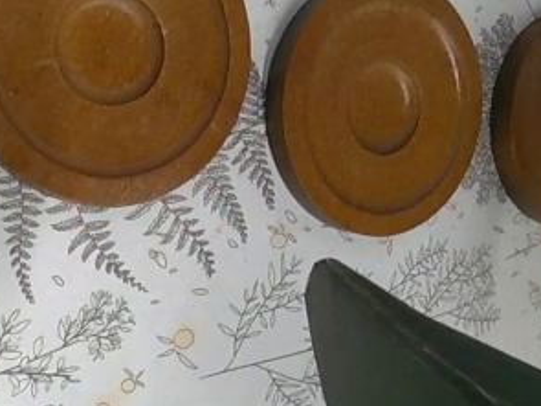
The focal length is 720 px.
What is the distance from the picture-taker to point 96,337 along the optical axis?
0.253 metres

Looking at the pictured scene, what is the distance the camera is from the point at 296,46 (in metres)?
0.276

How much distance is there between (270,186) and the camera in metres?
0.290

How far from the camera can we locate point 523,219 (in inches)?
14.94

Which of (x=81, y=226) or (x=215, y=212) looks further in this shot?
(x=215, y=212)

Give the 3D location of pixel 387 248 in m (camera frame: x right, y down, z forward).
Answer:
(0.051, 0.020, 0.329)

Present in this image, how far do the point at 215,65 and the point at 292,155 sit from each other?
4.7cm

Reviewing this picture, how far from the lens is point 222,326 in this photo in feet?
0.930

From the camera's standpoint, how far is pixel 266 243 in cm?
29.2

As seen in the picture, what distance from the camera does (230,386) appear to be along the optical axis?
288 millimetres

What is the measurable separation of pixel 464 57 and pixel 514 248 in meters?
0.106

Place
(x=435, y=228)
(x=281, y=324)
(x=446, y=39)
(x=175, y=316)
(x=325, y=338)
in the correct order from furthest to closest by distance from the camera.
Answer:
(x=435, y=228)
(x=446, y=39)
(x=281, y=324)
(x=175, y=316)
(x=325, y=338)

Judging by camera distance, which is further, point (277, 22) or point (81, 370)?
point (277, 22)

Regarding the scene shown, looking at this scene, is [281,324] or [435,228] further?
[435,228]

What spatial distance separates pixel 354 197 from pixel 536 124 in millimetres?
115

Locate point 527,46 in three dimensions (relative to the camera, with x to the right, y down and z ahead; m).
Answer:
(0.119, -0.073, 0.354)

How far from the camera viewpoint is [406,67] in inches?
12.34

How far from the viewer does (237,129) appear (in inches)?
10.95

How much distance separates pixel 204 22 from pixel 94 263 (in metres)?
0.095

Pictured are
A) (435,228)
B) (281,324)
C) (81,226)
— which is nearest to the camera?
(81,226)

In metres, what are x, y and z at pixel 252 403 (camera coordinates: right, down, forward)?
(-0.008, 0.082, 0.295)

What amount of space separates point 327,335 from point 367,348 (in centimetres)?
2.6
